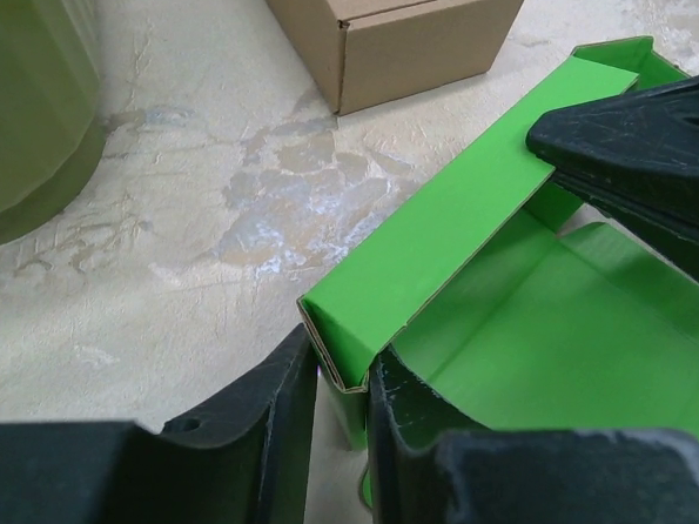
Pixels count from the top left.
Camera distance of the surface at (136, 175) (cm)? Approximately 20 centimeters.
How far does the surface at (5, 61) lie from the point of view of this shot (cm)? Estimated at 13 centimeters.
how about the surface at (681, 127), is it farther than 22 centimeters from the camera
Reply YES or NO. NO
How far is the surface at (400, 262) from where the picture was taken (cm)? Estimated at 11 centimeters.
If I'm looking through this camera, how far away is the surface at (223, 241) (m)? That's 0.20 meters.
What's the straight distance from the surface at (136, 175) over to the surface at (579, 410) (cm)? Best guess: 21 centimeters.
